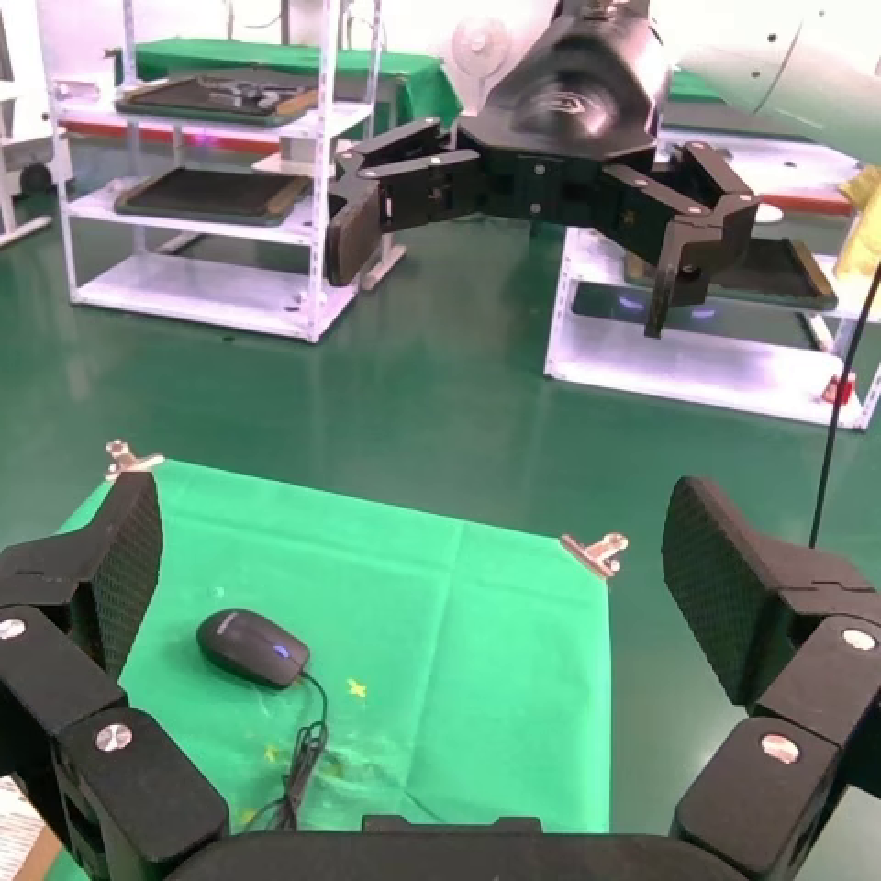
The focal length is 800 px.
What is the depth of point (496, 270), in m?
3.451
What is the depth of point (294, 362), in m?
2.691
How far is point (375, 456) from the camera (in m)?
2.255
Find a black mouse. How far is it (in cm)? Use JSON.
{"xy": [245, 643], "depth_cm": 69.5}
